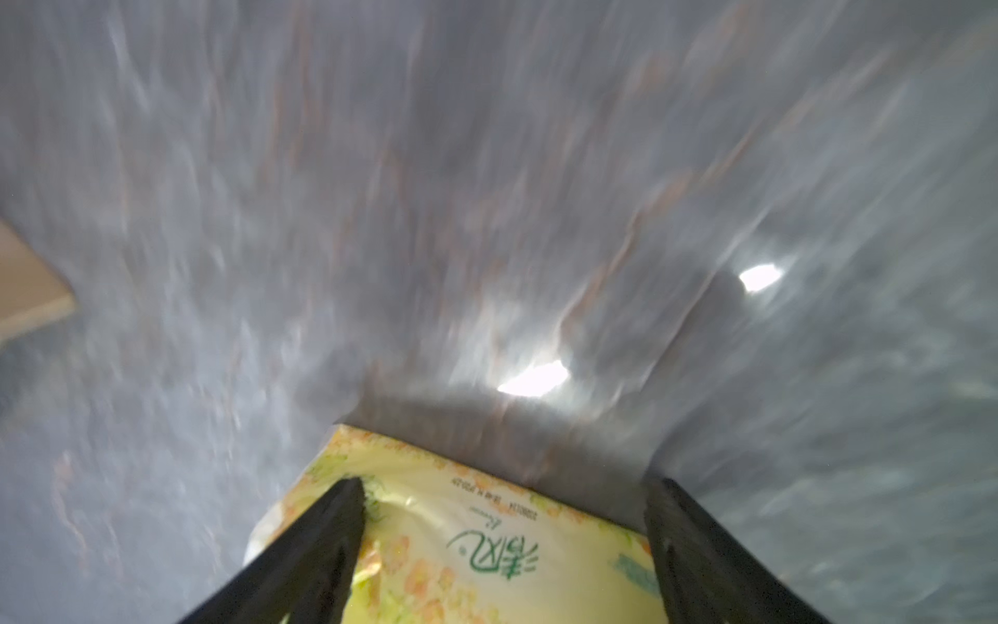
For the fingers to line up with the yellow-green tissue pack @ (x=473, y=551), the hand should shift 1.1 centimetres left.
